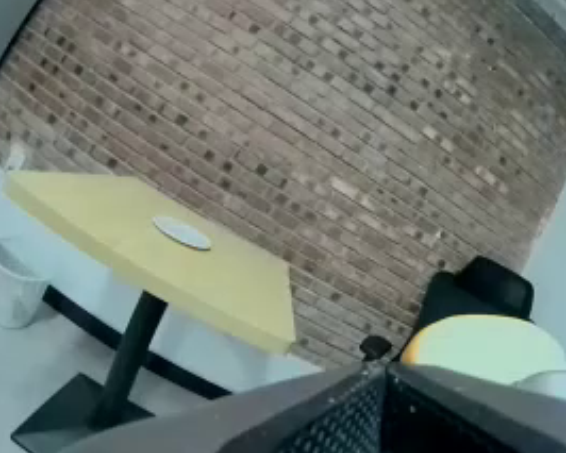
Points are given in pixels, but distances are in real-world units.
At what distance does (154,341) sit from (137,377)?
17.3cm

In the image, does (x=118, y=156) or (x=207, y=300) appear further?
(x=118, y=156)

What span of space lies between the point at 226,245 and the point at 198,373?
2.578ft

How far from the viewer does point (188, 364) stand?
1.464 metres

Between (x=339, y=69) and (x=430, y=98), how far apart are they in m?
0.446

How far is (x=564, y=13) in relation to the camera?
3.785 ft

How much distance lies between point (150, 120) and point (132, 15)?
19.86 inches

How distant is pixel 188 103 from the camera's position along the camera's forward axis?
4.405 ft

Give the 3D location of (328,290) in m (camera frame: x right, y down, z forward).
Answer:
(0.194, 0.285, 1.417)

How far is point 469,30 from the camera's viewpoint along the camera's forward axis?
123.6 cm

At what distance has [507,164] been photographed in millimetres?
1307

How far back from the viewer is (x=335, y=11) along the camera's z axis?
1265mm

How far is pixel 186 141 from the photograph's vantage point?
136.1 centimetres

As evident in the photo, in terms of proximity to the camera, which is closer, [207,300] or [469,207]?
[207,300]

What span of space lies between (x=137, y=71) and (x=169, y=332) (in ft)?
3.717

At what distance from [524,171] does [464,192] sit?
387 mm

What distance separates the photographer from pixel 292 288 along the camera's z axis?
1421mm

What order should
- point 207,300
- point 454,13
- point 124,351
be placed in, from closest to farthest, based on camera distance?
point 207,300, point 124,351, point 454,13

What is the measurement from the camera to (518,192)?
132.2 centimetres

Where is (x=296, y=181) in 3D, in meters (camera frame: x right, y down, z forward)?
(0.054, -0.187, 1.360)

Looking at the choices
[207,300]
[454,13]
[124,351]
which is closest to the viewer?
[207,300]

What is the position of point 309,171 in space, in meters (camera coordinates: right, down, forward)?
(0.107, -0.233, 1.352)
